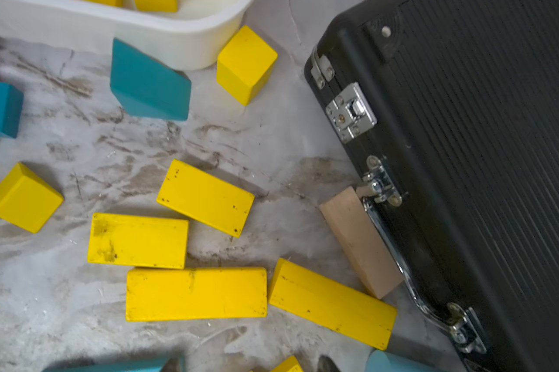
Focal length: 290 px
How long is the yellow bar at <205, 292>, as best you can tell (millimeters)? Digits only. 90
Actual length of the yellow block at <306, 294>, please. (Unit: millimeters) Digits only. 93
Tell me how far into the scene the black case at <489, 83> sits, measured from the camera. (Unit: millimeters) Digits only. 179
Give an estimate of the distance between the black case at <489, 83> and the yellow bar at <205, 292>. (Unit: millimeters) Digits only. 215
Guess how far the yellow block at <306, 294> is from the lens. (Unit: millimeters) Digits only. 202
